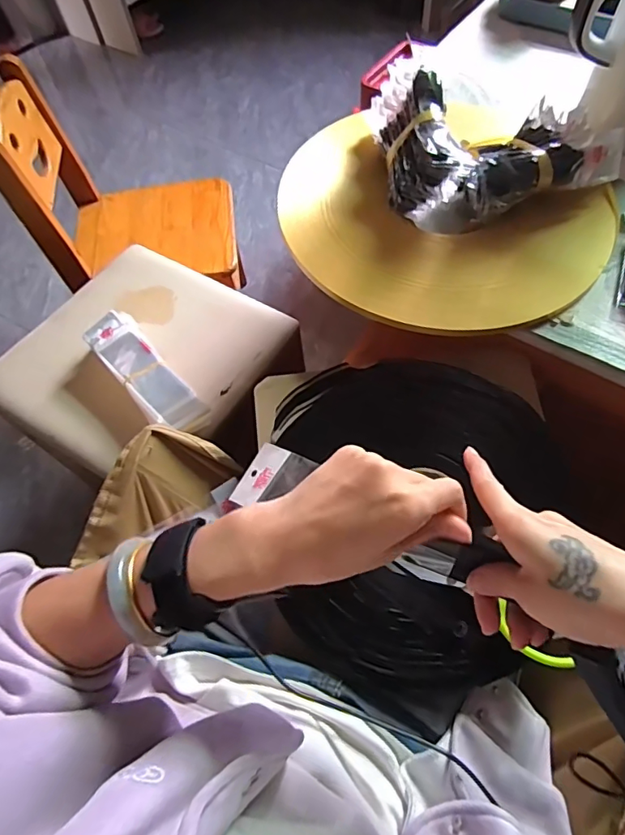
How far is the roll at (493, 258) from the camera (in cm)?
57.6
